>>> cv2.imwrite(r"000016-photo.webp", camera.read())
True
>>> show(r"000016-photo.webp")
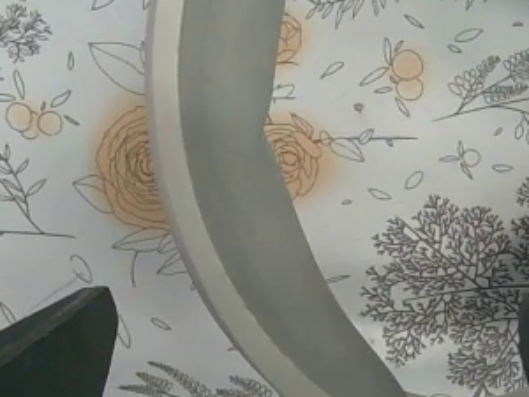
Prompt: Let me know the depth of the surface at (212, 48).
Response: 5.4 inches.

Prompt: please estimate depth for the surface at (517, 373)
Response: 8.9 inches.

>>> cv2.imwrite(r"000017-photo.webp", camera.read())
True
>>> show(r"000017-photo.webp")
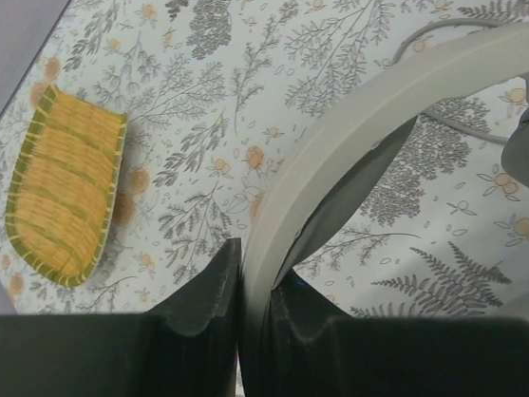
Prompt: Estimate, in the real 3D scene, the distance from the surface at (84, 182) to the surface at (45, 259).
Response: 4.2 inches.

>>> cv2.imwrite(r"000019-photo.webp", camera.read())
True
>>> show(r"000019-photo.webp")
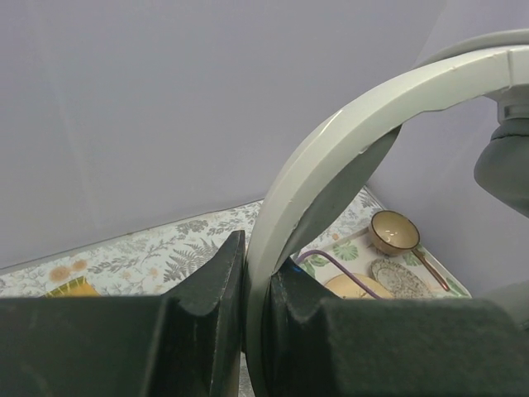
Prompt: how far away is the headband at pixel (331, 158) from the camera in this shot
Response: 3.6 inches.

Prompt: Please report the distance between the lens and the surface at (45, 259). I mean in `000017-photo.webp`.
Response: 17.2 inches.

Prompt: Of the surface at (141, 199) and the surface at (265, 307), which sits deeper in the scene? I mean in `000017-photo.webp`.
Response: The surface at (141, 199).

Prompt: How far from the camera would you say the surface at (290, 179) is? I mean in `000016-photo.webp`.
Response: 9.1 inches.

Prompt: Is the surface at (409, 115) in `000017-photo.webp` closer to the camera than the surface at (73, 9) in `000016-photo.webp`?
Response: Yes.

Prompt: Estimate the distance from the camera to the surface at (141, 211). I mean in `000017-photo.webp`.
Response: 16.2 inches.

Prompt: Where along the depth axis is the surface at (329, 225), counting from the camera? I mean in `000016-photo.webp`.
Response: 9.1 inches.

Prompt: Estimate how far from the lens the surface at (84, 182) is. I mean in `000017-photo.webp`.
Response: 17.1 inches.

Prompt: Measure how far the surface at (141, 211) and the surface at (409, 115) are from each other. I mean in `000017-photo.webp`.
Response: 14.4 inches.

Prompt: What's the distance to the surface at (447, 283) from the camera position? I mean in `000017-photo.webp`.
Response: 11.4 inches.

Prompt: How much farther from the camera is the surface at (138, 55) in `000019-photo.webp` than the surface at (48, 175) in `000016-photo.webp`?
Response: 11.4 inches.

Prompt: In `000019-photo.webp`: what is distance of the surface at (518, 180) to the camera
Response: 4.5 inches.

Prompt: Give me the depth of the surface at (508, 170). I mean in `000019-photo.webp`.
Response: 4.6 inches.

